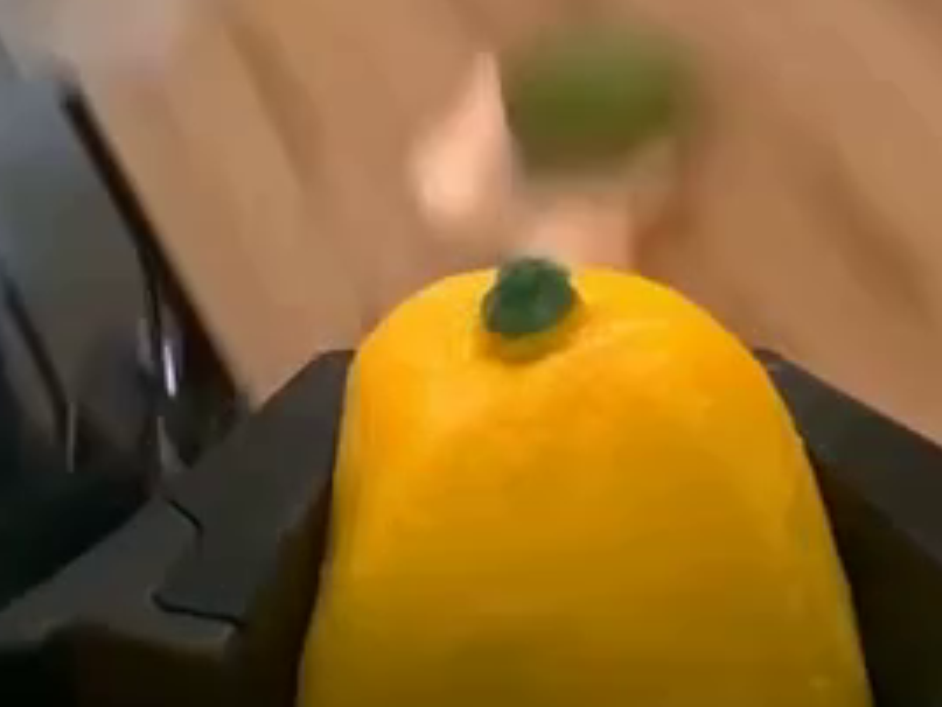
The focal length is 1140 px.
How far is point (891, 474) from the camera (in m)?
0.08
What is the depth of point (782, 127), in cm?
34.1
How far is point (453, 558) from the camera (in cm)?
7.0
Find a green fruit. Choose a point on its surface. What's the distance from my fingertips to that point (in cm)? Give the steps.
Where the fingertips would meet: pixel (576, 400), depth ≈ 10.9 cm
Green fruit: pixel (597, 85), depth ≈ 34.8 cm
Ahead = object depth - fingertip depth = 34.8 - 10.9 = 23.9 cm
Right of the fingertips ≈ 2.9 cm
Down from the fingertips ≈ -5.6 cm
Straight-line distance = √(ahead² + right² + down²) = √(23.9² + 2.9² + (-5.6)²) = 24.7 cm
